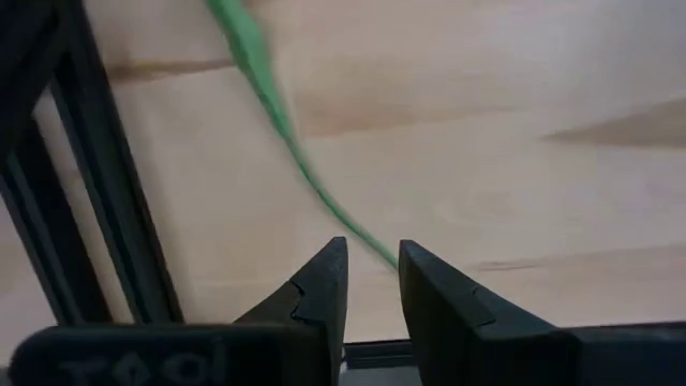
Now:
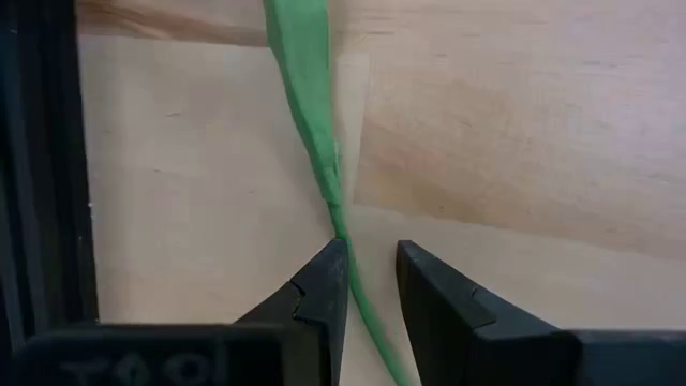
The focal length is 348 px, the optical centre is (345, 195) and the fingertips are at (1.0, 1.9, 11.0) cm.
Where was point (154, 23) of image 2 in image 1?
[158, 69]
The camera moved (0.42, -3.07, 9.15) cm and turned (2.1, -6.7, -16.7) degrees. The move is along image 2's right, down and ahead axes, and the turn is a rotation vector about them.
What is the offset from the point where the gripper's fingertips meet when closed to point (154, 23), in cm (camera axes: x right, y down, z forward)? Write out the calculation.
In image 1: (158, 69)
Lens distortion: small
With the camera's turn undone = (158, 69) rotated by (-2.1, 6.7, 16.7) degrees = (248, 49)
Parallax in x = 248 - 154 = 94 px
Pixels from centre = 248 - 345 = -97 px
Depth = (focal length * move right - pixels from centre * move ahead) / parallax = (348 * 0.42 - (-97) * 9.15) / 94 = (146.16 - (-887.55)) / 94 = 1033.71 / 94 = 11.0 cm
Right of the camera = (x - centre x) * depth / focal length = (154 - 345) * 11.0 / 348 = -6.0 cm
Down from the camera = (y - centre y) * depth / focal length = (23 - 195) * 11.0 / 348 = -5.4 cm
Offset = (right, down, depth) - fingertips = (-6.0, -5.4, 11.0) - (1.0, 1.9, 11.0) = (-7.0, -7.3, 0.0) cm
Between the fingers? no
